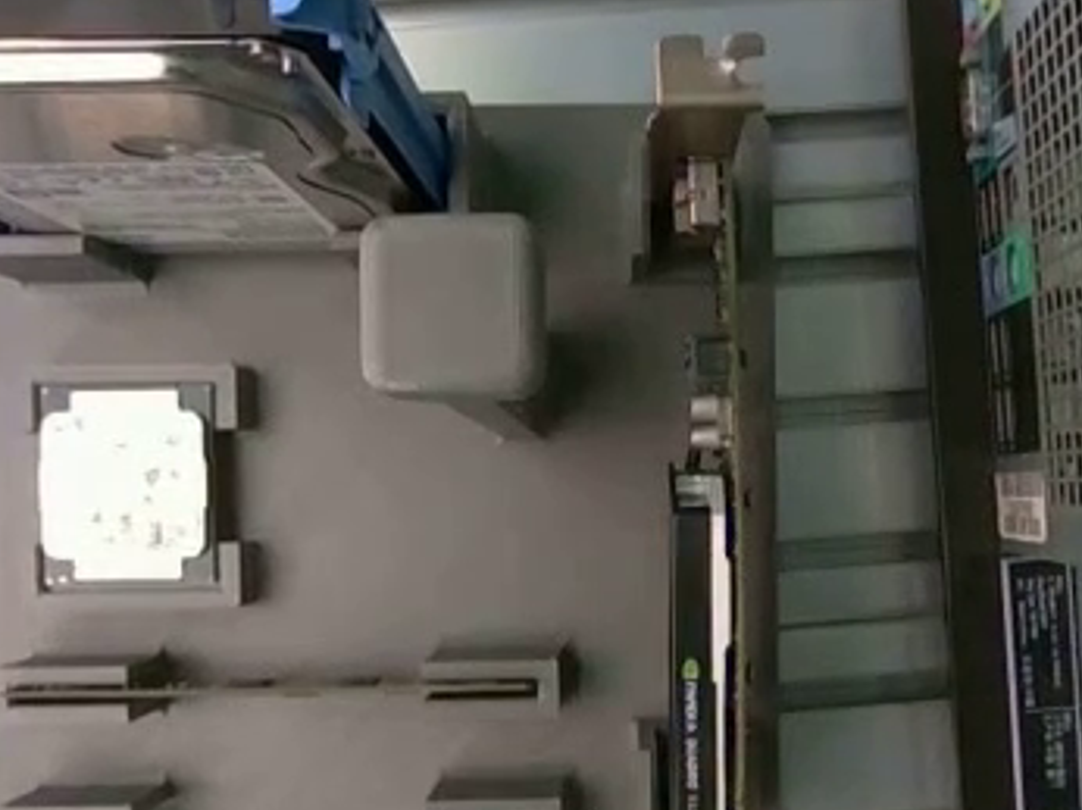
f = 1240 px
the square silver processor seen at (123, 451) camera distance: 13 in
the square silver processor seen at (123, 451) grasp width: 2 in
the white label seen at (145, 201) range from camera: 10 in
